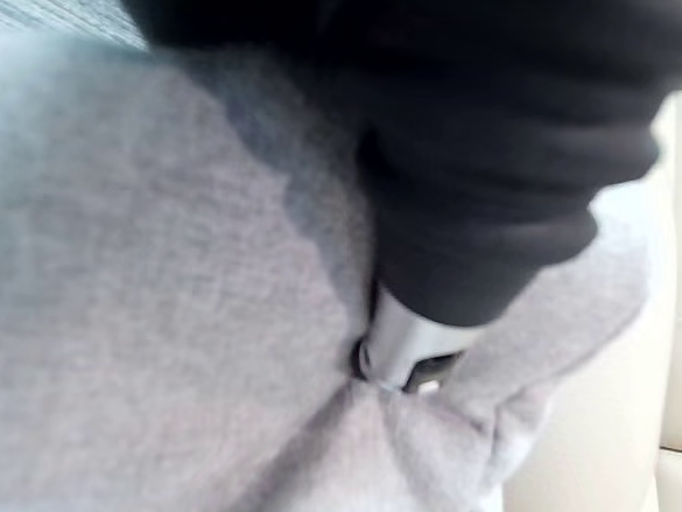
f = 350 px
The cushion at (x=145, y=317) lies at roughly 7.3 cm from the camera.
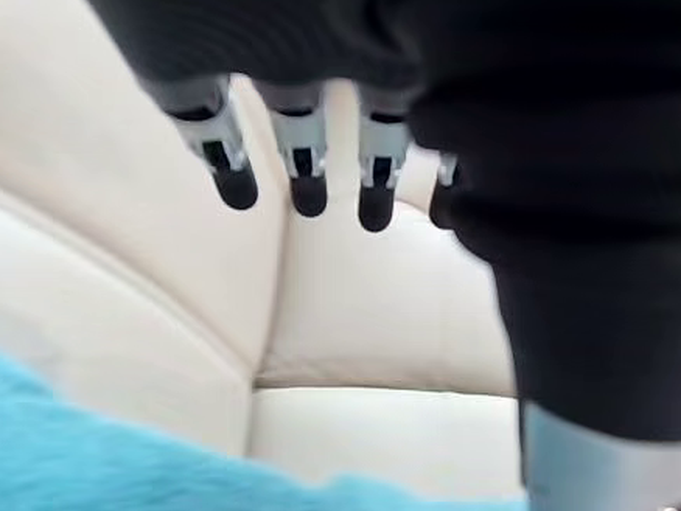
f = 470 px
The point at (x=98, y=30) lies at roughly 23.0 cm from the camera.
